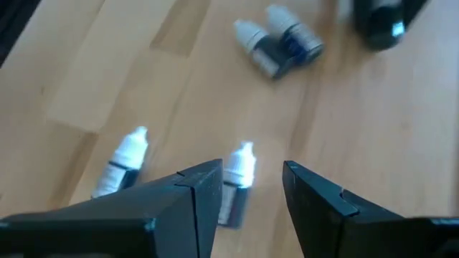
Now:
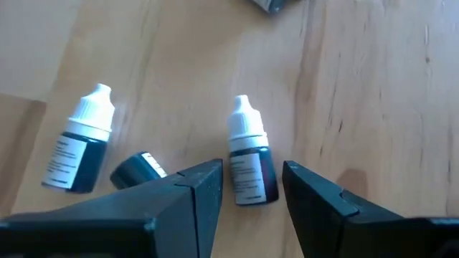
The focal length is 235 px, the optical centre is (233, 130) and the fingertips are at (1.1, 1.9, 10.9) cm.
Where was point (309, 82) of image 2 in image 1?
[303, 135]
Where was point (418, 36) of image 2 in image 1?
[398, 103]
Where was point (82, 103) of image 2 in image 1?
[125, 140]
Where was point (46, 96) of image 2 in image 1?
[99, 130]
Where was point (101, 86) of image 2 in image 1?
[140, 128]
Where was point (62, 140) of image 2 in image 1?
[108, 167]
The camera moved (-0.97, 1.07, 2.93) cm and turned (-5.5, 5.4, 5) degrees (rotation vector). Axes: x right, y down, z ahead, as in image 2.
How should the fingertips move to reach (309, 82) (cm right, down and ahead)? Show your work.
In image 1: (303, 135)
Lens distortion: small
Corrected for the turn = (303, 135) rotated by (5.5, -5.4, -5) degrees = (279, 108)
Disparity in x = 279 - 309 = -30 px
Pixels from centre = 279 - 233 = 46 px
Depth = (focal length · move right - pixels from centre · move ahead) / disparity = (235 · (-0.97) - 46 · 2.93) / (-30) = (-227.95 - 134.78) / (-30) = -362.73 / (-30) = 12.1 cm
Right of the camera = (x - centre x) · depth / focal length = (309 - 233) · 12.1 / 235 = 3.9 cm
Down from the camera = (y - centre y) · depth / focal length = (82 - 130) · 12.1 / 235 = -2.5 cm
From the fingertips = (right, down, depth) - fingertips = (3.9, -2.5, 12.1) - (1.1, 1.9, 10.9) = (2.8, -4.4, 1.2) cm
Between the fingers? no
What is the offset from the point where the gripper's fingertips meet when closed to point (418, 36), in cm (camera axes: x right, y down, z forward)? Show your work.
In image 1: (398, 103)
Lens distortion: small
Corrected for the turn = (398, 103) rotated by (5.5, -5.4, -5) degrees = (366, 69)
Disparity in x = 366 - 418 = -52 px
Pixels from centre = 366 - 233 = 133 px
Depth = (focal length · move right - pixels from centre · move ahead) / disparity = (235 · (-0.97) - 133 · 2.93) / (-52) = (-227.95 - 389.69) / (-52) = -617.64 / (-52) = 11.9 cm
Right of the camera = (x - centre x) · depth / focal length = (418 - 233) · 11.9 / 235 = 9.4 cm
Down from the camera = (y - centre y) · depth / focal length = (36 - 130) · 11.9 / 235 = -4.8 cm
From the fingertips = (right, down, depth) - fingertips = (9.4, -4.8, 11.9) - (1.1, 1.9, 10.9) = (8.3, -6.7, 1.0) cm
Between the fingers? no
